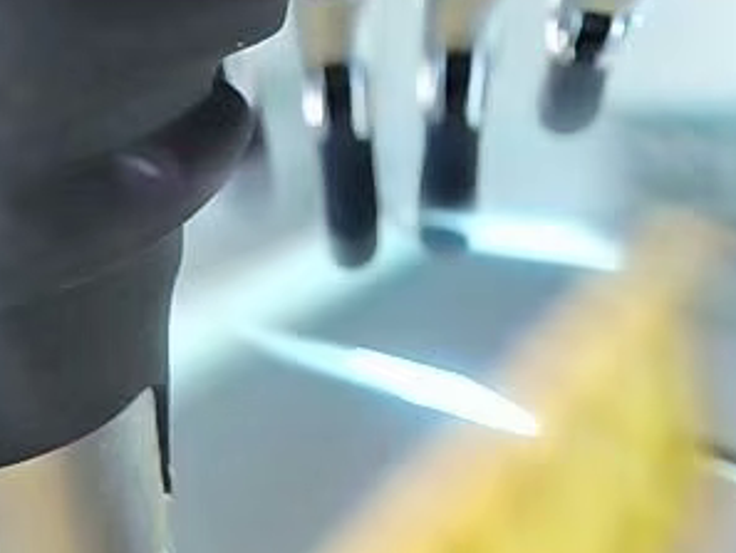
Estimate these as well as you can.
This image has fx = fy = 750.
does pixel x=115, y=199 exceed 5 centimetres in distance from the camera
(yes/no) Yes.
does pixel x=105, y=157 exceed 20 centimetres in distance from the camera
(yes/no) No.
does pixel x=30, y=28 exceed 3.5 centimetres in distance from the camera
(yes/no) Yes.
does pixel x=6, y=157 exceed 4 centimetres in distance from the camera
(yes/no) Yes.
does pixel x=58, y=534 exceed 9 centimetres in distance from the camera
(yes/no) Yes.
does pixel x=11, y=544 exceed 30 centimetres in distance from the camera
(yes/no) No.
